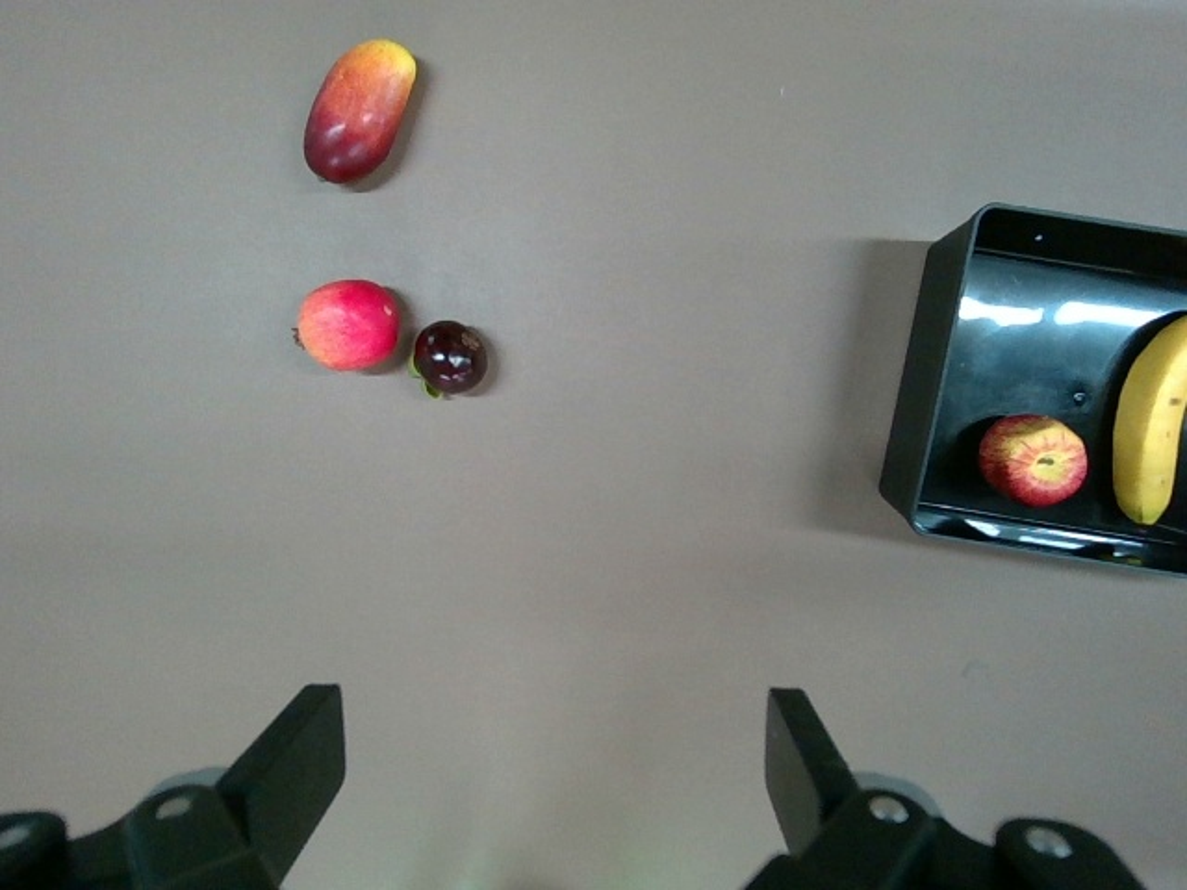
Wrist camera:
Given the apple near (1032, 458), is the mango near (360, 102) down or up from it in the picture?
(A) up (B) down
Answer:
(A) up
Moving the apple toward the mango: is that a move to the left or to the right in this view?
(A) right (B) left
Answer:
(B) left
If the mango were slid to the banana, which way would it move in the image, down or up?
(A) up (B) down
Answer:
(B) down
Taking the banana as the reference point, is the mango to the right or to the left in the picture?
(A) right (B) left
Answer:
(B) left
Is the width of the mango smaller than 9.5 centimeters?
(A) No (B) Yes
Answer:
(B) Yes
